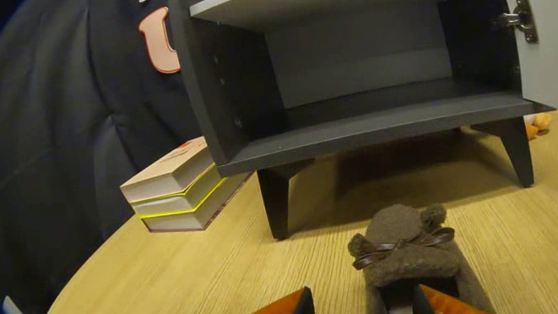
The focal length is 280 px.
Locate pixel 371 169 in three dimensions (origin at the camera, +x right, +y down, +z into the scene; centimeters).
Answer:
(14.3, 2.1, 41.4)

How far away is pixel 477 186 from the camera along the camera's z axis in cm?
27.2

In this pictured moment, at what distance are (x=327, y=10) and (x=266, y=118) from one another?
212 mm

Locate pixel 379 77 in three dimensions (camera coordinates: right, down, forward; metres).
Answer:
(0.168, -0.166, 0.449)

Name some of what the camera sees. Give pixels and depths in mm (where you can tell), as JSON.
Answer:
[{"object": "shoe cabinet", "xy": [358, 128], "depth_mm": 255}, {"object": "brown fuzzy slipper", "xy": [405, 249]}]

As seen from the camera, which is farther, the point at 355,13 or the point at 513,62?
the point at 355,13

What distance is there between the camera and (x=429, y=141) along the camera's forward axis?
0.439 meters

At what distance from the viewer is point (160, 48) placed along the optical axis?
0.753 meters

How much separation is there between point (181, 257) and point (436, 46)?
0.567 meters

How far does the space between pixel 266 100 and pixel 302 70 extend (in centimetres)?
10.8

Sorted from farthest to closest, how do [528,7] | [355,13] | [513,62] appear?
[355,13]
[513,62]
[528,7]

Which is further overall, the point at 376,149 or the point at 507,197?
the point at 376,149

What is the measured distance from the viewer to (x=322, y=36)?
1.458ft

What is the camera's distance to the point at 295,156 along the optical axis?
26.3cm

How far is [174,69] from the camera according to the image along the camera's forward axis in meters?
0.766

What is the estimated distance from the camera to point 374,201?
1.079ft

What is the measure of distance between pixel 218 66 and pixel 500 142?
44.2cm

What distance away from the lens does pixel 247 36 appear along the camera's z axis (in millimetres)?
392
